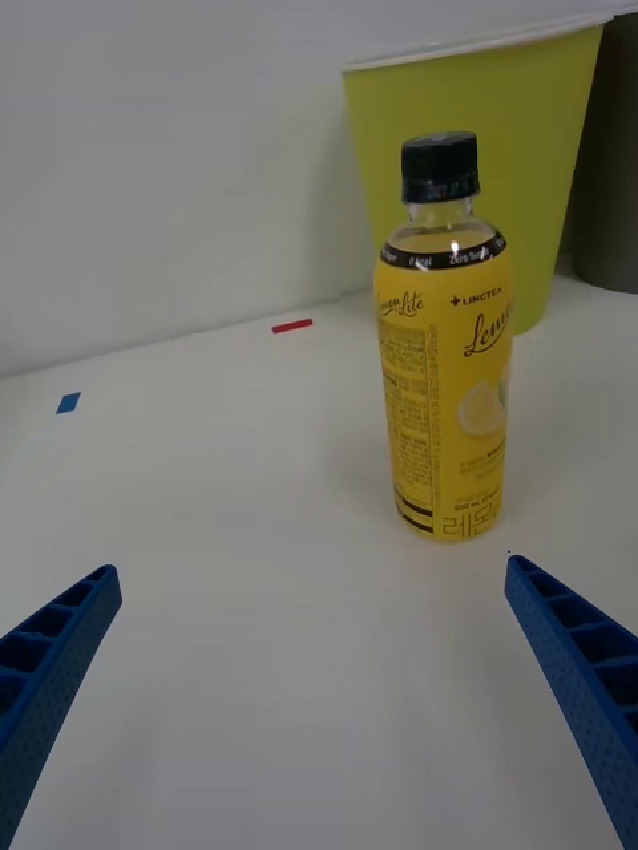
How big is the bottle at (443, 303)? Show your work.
Physical size: about 20.6 cm
Opposite edges: (443, 134), (443, 539)
Apparent size = 539 - 134 = 405 px
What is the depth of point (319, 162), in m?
0.532
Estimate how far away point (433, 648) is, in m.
0.250
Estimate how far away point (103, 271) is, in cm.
56.1
